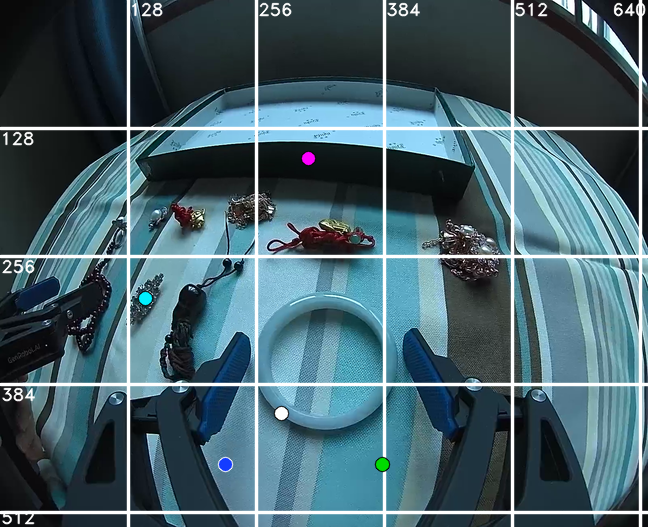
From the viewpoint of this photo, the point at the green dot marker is 8.7 cm away.
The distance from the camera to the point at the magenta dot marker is 17.0 cm.
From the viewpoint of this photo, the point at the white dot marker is 9.9 cm away.
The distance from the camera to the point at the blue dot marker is 8.8 cm.
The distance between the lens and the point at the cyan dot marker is 13.3 cm.
